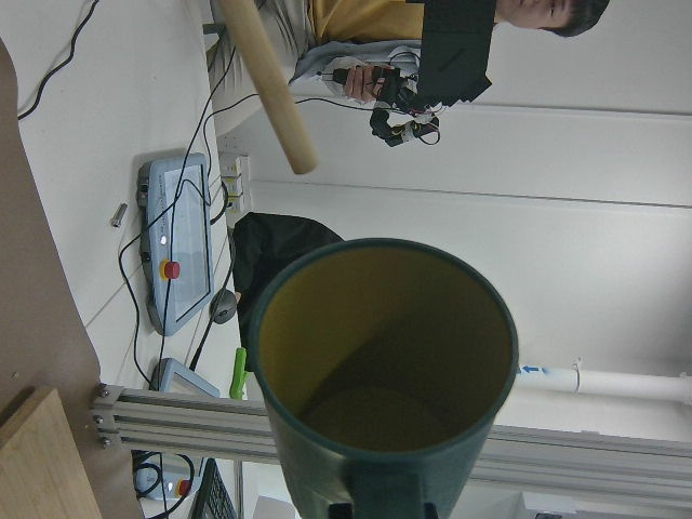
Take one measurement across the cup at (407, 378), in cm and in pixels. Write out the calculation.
True size: about 6.9 cm
Edges: (257, 378), (513, 378)
Size in pixels = 513 - 257 = 256 px
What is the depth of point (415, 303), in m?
0.176
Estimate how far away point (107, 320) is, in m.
0.724
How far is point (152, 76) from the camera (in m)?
0.809
